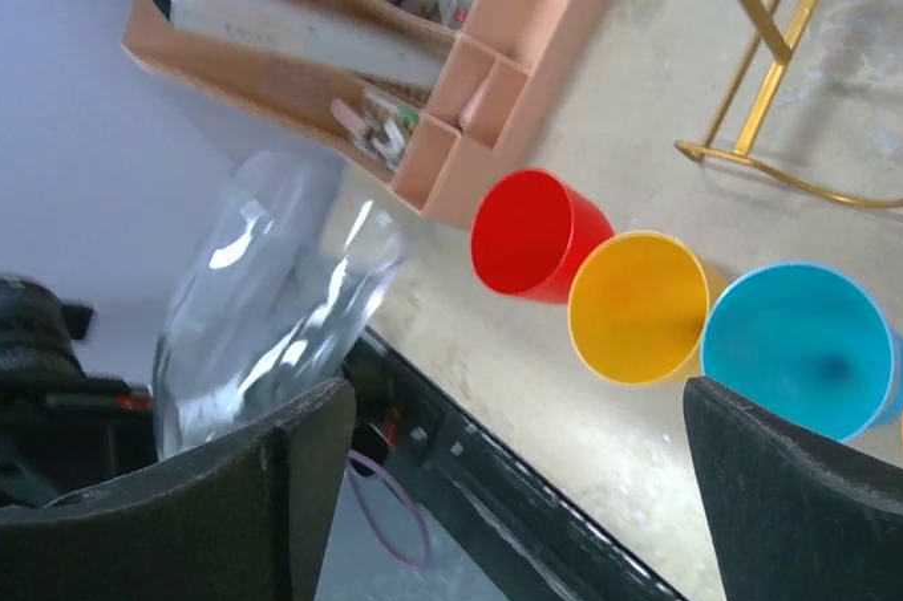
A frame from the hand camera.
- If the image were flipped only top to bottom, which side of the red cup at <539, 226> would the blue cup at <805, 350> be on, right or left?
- right
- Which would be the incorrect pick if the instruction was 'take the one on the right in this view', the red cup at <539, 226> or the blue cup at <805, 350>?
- the red cup
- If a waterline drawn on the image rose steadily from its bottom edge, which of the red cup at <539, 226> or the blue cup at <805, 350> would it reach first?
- the blue cup
